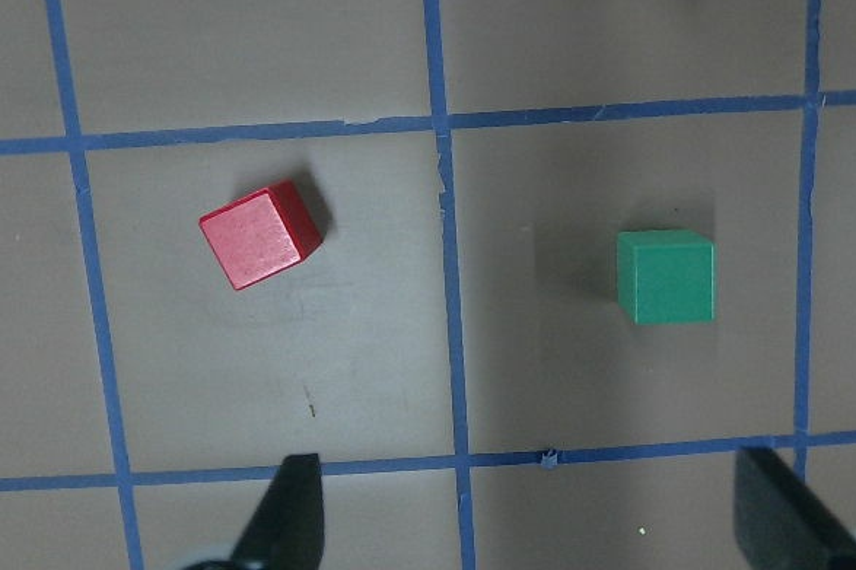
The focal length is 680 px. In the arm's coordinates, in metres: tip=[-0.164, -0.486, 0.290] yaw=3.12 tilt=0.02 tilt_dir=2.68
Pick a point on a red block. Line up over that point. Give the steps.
Red block: at (264, 233)
Going straight down, the gripper lands at: (485, 255)
Error right in the image: about -0.134 m
Error up in the image: about 0.024 m
Image right, in the arm's axes = (cos(yaw), sin(yaw)) = (cos(3.12), sin(3.12)) = (-1.000, 0.022)
Image up, in the arm's axes = (-sin(yaw), cos(yaw)) = (-0.022, -1.000)
Move = error right * image right + error up * image up = -0.134 * (-1.000, 0.022) + 0.024 * (-0.022, -1.000) = (0.133, -0.027) m
Goal = tip + move = (-0.164, -0.486) + (0.133, -0.027) = (-0.031, -0.513) m
Distance to move = sqrt(0.133^2 + (-0.027)^2) = 0.136 m
Already lined up (within 0.02 m)? 0.136 >= 0.02, so no
